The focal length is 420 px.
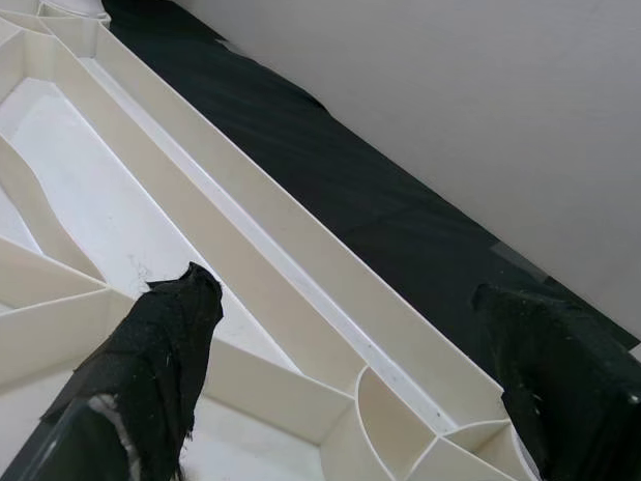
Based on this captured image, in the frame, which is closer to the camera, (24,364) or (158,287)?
(158,287)

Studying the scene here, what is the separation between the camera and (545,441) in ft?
0.241

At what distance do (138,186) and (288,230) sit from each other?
3.86 inches

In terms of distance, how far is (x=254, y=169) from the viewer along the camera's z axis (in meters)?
0.282

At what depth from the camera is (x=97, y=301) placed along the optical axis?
16.4 centimetres

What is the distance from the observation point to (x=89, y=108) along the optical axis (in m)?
0.297

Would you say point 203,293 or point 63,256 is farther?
point 63,256

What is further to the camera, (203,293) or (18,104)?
(18,104)

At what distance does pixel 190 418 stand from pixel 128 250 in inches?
6.23

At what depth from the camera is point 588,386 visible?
0.214 feet

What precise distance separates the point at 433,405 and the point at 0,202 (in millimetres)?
239

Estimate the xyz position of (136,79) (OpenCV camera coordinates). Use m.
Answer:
(-0.149, -0.130, 0.339)

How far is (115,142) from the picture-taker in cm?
28.1

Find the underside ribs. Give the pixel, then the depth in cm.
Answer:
[301, 304], 21.7 cm

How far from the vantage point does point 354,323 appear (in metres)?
0.246

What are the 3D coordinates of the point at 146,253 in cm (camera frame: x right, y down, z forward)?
(-9.2, 0.7, 22.1)

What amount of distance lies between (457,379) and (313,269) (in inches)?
4.06

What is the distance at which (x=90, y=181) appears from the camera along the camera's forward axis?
0.811 ft
